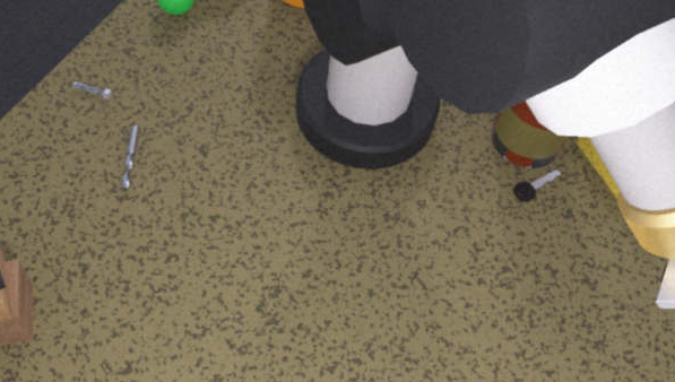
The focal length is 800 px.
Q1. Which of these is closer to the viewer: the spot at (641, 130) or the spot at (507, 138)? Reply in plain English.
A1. Of the spot at (641, 130) and the spot at (507, 138), the shallower in depth is the spot at (641, 130).

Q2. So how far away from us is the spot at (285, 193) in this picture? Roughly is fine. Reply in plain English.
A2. The distance between the lens and the spot at (285, 193) is 73 cm.

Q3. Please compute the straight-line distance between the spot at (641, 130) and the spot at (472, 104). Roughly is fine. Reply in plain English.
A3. The distance from the spot at (641, 130) to the spot at (472, 104) is 8 cm.

